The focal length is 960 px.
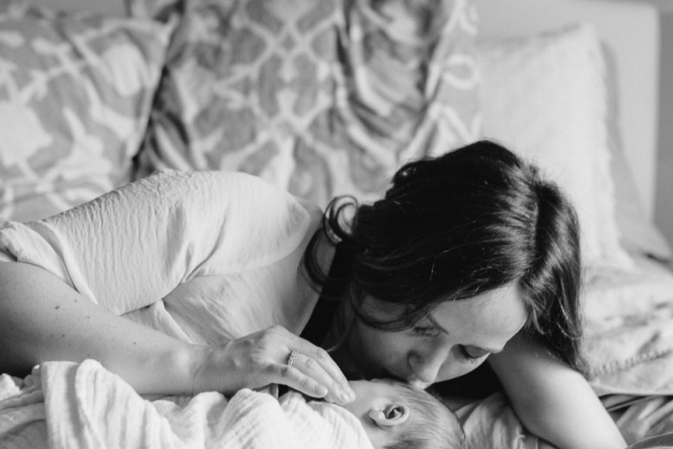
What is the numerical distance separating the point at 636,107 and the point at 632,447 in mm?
1213

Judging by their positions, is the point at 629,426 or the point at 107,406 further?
the point at 629,426

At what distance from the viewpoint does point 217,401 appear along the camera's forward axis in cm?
97

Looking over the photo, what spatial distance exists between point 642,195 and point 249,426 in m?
1.60

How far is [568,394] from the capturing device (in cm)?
121

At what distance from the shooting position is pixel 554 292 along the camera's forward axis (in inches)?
45.7

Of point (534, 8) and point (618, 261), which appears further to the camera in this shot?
point (534, 8)

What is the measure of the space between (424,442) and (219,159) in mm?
772

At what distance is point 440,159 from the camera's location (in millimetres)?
1181

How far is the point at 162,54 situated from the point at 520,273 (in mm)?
948

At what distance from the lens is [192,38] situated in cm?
180

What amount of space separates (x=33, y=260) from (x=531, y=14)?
5.01 feet

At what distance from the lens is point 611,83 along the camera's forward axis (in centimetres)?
206

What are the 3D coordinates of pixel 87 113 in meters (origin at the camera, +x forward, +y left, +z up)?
(1.69, 0.44, 0.20)

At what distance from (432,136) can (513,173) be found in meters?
0.54

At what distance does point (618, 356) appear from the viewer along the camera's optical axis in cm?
132

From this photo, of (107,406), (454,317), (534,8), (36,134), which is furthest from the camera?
(534,8)

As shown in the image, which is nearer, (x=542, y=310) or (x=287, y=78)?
(x=542, y=310)

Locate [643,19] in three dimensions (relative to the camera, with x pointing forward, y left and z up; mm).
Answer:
(2219, -725, 483)

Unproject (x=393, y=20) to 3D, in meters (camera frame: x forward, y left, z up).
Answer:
(1.77, -0.11, 0.38)

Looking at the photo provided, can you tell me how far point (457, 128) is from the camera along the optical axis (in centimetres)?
170

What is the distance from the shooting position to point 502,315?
1112 millimetres

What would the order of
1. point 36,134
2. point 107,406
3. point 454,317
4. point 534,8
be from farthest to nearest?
point 534,8
point 36,134
point 454,317
point 107,406
